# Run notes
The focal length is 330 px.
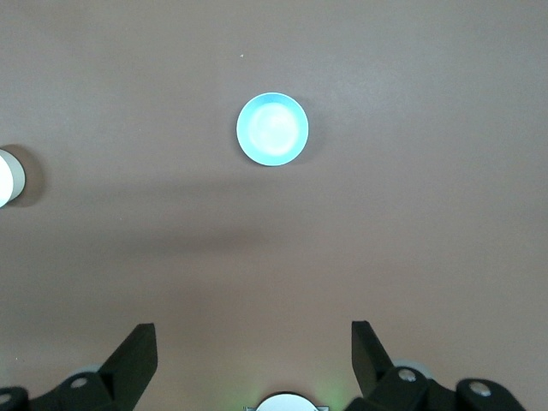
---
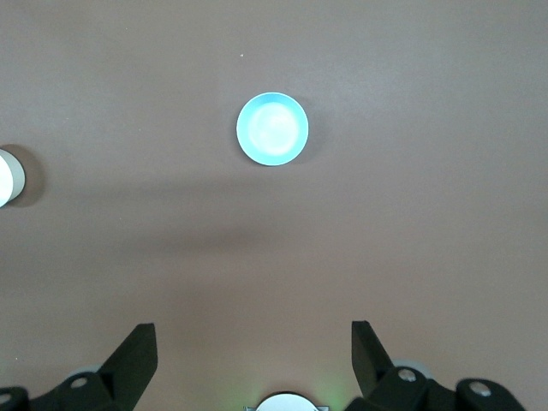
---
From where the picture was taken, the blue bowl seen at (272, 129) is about 59 centimeters away.
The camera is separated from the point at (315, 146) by 60 centimeters.
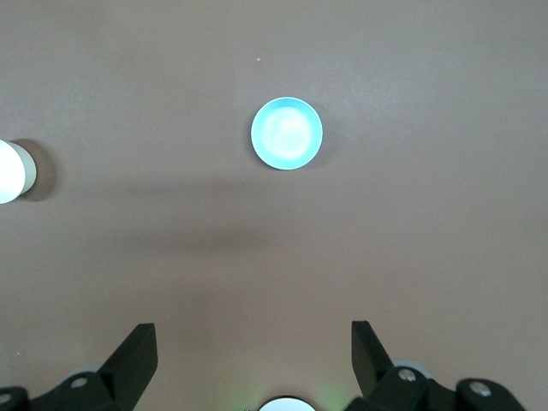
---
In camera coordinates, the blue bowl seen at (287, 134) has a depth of 59 centimeters.
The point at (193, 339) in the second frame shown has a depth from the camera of 70 centimeters.
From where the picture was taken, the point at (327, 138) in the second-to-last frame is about 59 centimeters away.
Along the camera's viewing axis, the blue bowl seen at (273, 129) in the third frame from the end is 59 centimeters out.
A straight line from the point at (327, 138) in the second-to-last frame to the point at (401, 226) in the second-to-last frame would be 22 centimeters long.
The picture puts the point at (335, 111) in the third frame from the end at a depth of 58 centimeters.
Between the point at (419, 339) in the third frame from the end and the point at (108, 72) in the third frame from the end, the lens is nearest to the point at (108, 72) in the third frame from the end.
